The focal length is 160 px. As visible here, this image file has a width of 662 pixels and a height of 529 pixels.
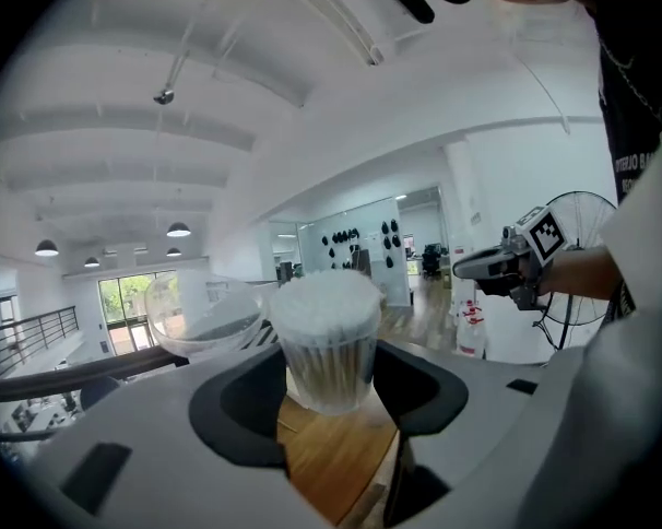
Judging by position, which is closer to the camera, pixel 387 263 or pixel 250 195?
pixel 250 195

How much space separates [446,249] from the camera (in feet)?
17.997

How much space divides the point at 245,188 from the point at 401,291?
3.880 meters

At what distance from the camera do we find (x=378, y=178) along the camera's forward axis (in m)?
3.265

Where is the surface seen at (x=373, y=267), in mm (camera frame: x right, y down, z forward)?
(951, 63, 3668)

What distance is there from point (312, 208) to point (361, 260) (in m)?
3.178

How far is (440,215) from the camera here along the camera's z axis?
5445 mm

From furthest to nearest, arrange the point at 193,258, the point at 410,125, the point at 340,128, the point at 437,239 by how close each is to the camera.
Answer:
the point at 437,239, the point at 193,258, the point at 340,128, the point at 410,125

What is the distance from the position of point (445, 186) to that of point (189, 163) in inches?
201.55

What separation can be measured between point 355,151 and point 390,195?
1987 millimetres

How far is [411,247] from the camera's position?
20.615 ft

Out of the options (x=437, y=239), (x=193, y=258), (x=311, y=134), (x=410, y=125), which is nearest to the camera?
(x=410, y=125)

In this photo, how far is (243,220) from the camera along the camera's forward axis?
3078mm

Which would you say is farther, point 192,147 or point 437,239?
point 437,239

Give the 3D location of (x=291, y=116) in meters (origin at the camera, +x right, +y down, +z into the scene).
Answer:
(-0.597, -2.269, 1.974)

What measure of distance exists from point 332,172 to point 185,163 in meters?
3.286

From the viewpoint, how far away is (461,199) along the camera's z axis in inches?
84.53

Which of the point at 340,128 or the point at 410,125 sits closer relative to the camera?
the point at 410,125

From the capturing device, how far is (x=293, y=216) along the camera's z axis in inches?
163.32

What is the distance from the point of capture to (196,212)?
4.140 metres

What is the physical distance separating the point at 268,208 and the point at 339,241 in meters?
2.025

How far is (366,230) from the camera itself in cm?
364.6

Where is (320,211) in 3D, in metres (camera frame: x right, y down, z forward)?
(-0.274, -1.418, 4.273)
